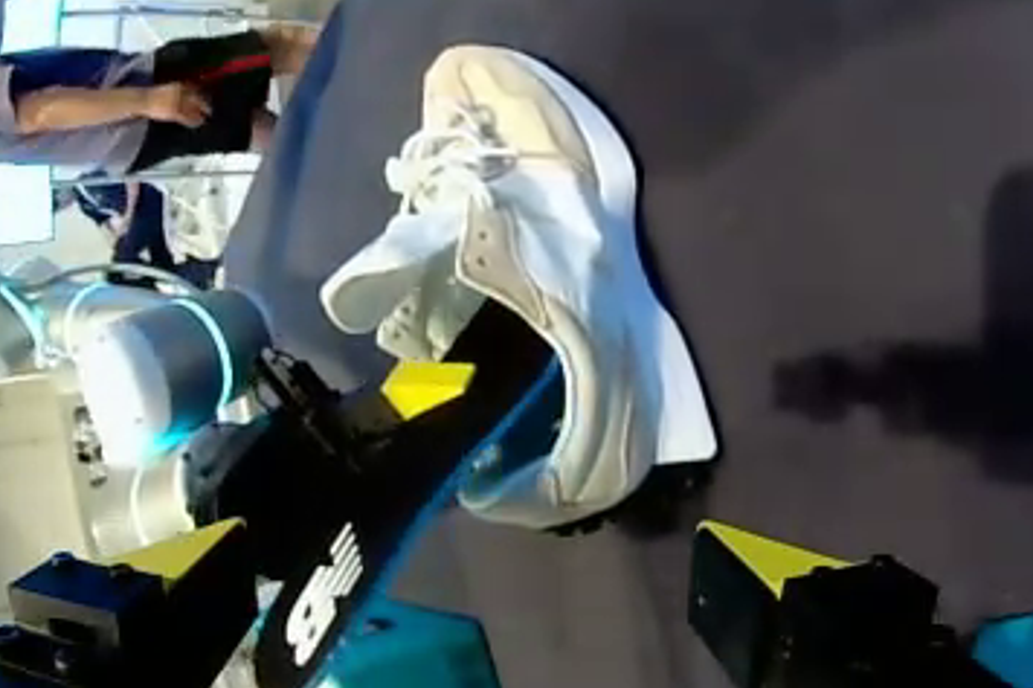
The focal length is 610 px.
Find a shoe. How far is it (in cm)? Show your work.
Location: (515, 178)
Endpoints: (389, 351), (634, 224)
Span in the image = √((634 − 389)² + (351 − 224)²) = 276 px
True span ≈ 14.2 cm
Depth = focal length × true span / span in the image = 610 × 14.2 / 276 = 31.4 cm
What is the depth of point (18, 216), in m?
1.66
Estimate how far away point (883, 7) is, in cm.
19.0
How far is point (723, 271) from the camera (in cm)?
27.7
